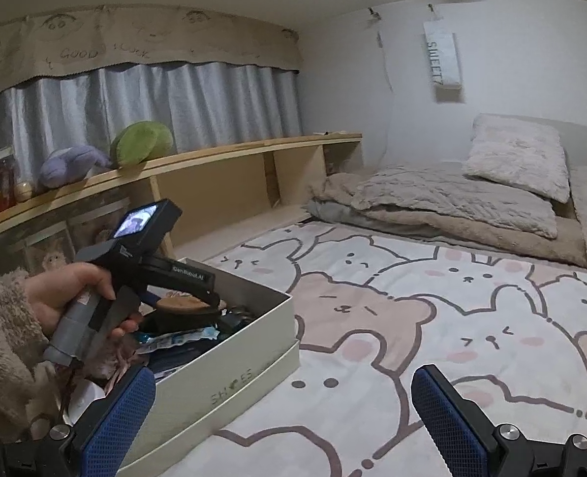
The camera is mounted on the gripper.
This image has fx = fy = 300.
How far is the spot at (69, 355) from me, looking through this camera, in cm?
Roughly 19.7 centimetres from the viewpoint.

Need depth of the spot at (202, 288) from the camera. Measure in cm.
Roughly 30.9 centimetres.

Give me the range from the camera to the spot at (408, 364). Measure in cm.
38.8 centimetres from the camera.

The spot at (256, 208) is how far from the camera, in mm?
1260 millimetres.

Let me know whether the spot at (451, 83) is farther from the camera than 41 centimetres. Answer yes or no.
Yes

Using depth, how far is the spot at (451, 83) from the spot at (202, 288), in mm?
Approximately 1161 millimetres.

